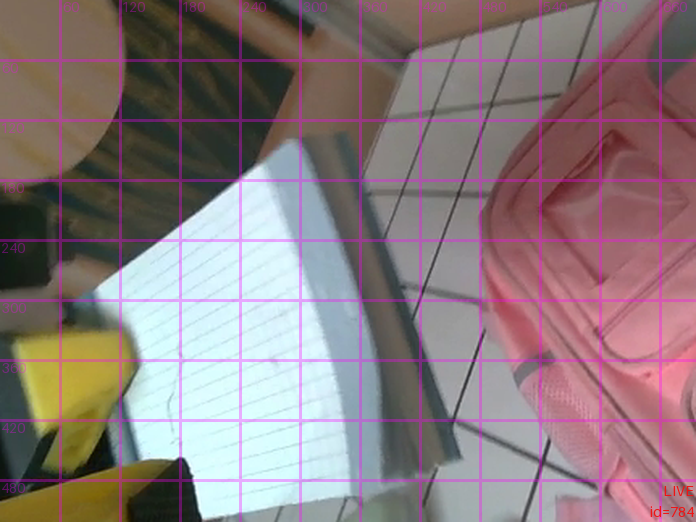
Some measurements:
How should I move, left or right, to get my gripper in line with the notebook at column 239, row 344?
left
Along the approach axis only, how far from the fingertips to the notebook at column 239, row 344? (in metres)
0.087
